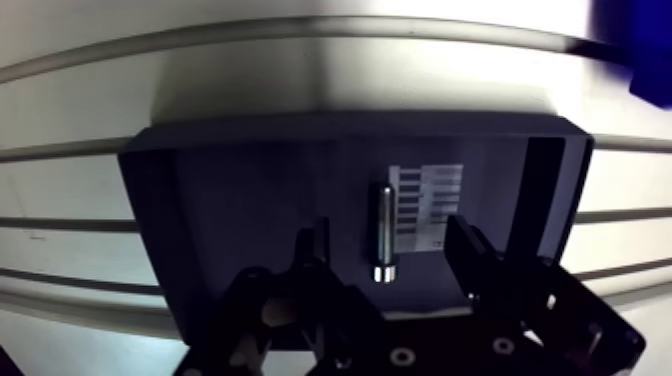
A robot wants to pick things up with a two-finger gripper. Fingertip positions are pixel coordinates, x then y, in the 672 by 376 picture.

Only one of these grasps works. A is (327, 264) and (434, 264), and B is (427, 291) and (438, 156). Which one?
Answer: A

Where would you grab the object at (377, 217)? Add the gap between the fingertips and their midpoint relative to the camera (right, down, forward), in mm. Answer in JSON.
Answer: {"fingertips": [[379, 293], [390, 155]], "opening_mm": 80, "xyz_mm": [31, 20, 188]}

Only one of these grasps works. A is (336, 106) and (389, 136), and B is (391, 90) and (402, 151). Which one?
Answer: B

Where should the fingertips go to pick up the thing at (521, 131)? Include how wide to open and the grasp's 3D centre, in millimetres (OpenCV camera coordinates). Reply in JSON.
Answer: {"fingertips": [[362, 91], [364, 150]], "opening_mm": 26, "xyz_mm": [18, -30, 160]}

